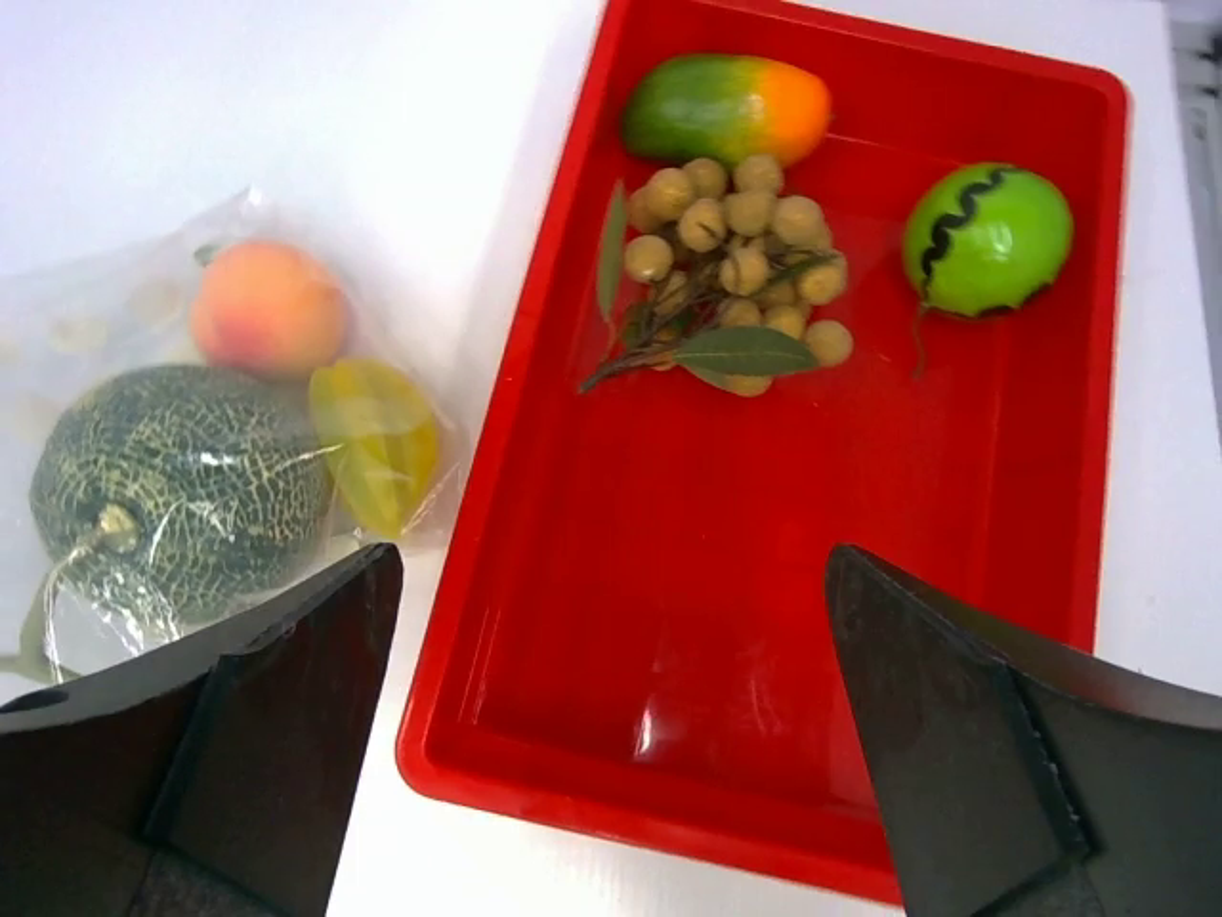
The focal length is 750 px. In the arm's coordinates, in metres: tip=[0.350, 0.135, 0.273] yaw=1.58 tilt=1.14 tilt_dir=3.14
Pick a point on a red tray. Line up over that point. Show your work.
Red tray: at (631, 679)
Where the gripper would land: (607, 633)
Offset right in the image ≈ 0.012 m
Offset up in the image ≈ -0.024 m
Image right, in the arm's axes = (cos(yaw), sin(yaw)) = (cos(1.58), sin(1.58)) = (-0.009, 1.000)
Image up, in the arm's axes = (-sin(yaw), cos(yaw)) = (-1.000, -0.009)
Move = offset right × image right + offset up × image up = 0.012 × (-0.009, 1.000) + (-0.024) × (-1.000, -0.009) = (0.024, 0.012) m
New position = tip + move = (0.350, 0.135) + (0.024, 0.012) = (0.374, 0.147) m
Length of the move = √(0.024² + 0.012²) = 0.027 m
Already lined up (within 0.02 m)? 0.027 ≥ 0.02, so no
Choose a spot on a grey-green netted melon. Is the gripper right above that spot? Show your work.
Grey-green netted melon: at (180, 491)
Where the gripper would land: (607, 633)
Offset right in the image ≈ -0.174 m
Offset up in the image ≈ 0.051 m
Image right, in the arm's axes = (cos(yaw), sin(yaw)) = (cos(1.58), sin(1.58)) = (-0.009, 1.000)
Image up, in the arm's axes = (-sin(yaw), cos(yaw)) = (-1.000, -0.009)
Move = offset right × image right + offset up × image up = -0.174 × (-0.009, 1.000) + 0.051 × (-1.000, -0.009) = (-0.049, -0.174) m
New position = tip + move = (0.350, 0.135) + (-0.049, -0.174) = (0.301, -0.039) m
Length of the move = √((-0.049)² + (-0.174)²) = 0.181 m
Lined up (within 0.02 m)? 0.181 ≥ 0.02, so no
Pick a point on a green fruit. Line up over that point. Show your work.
Green fruit: at (990, 230)
Where the gripper would land: (607, 633)
Offset right in the image ≈ 0.196 m
Offset up in the image ≈ 0.195 m
Image right, in the arm's axes = (cos(yaw), sin(yaw)) = (cos(1.58), sin(1.58)) = (-0.009, 1.000)
Image up, in the arm's axes = (-sin(yaw), cos(yaw)) = (-1.000, -0.009)
Move = offset right × image right + offset up × image up = 0.196 × (-0.009, 1.000) + 0.195 × (-1.000, -0.009) = (-0.197, 0.194) m
New position = tip + move = (0.350, 0.135) + (-0.197, 0.194) = (0.153, 0.329) m
Length of the move = √((-0.197)² + 0.194²) = 0.276 m
Already lined up (within 0.02 m)? 0.276 ≥ 0.02, so no
